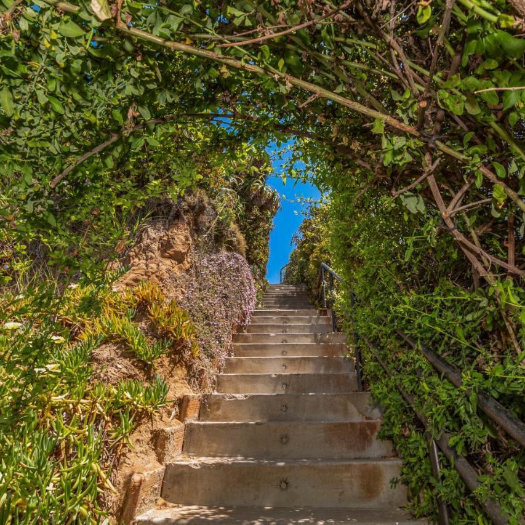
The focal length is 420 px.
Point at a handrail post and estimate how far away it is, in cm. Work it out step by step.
Location: (356, 345)
Edge pixels: (351, 290), (360, 391)
Size in pixels = sqrt((360 - 351)^2 + (391 - 290)^2) = 101 px
Actual size: about 77.5 cm
Depth = focal length * actual size / size in pixels = 420 * 77.5 / 101 = 322.3 cm
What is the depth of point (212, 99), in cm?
157.4
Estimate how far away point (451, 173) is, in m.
1.416
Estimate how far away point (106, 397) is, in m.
2.457
